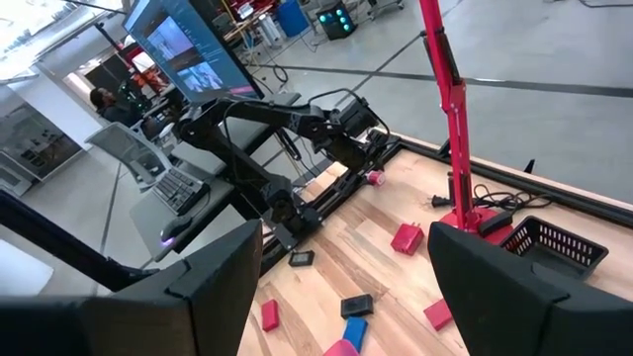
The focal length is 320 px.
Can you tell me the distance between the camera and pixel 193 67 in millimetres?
1164

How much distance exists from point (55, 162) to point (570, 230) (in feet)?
22.231

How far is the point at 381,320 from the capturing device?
23.01 inches

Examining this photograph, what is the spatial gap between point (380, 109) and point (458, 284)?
3008 mm

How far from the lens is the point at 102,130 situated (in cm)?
272.4

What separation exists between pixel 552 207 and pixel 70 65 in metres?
6.113

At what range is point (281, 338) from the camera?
0.664 meters

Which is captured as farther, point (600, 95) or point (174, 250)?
point (600, 95)

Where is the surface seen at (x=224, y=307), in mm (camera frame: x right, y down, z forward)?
(-22, 30, 74)

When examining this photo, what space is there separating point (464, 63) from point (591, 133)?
4.599 feet

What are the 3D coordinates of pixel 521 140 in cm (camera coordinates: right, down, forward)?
(119.9, -22.8, 186.8)

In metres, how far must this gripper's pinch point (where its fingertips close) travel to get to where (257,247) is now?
0.031

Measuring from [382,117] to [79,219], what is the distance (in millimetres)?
4734

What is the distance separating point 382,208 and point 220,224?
238.2 cm

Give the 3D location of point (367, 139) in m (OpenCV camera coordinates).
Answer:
(0.128, -0.102, 0.821)

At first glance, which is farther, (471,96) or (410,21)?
(410,21)

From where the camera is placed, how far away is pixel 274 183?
777mm

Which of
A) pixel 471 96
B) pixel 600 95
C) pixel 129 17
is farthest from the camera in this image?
pixel 471 96

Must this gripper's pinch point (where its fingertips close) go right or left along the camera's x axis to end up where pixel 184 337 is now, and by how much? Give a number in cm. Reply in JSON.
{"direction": "left", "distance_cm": 3.5}

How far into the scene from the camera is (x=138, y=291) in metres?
0.061

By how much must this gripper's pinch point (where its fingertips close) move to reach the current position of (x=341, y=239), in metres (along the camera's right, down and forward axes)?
(0.049, 0.128, 0.673)

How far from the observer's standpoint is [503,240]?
522 mm

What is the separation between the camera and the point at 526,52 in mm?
2462

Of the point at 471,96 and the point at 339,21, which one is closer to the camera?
the point at 471,96

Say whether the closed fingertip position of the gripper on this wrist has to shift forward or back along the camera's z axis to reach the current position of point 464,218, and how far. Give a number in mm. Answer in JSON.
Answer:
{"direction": "forward", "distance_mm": 442}

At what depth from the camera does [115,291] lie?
655 millimetres

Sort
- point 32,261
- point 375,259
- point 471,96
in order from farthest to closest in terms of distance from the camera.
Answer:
point 32,261 > point 471,96 > point 375,259
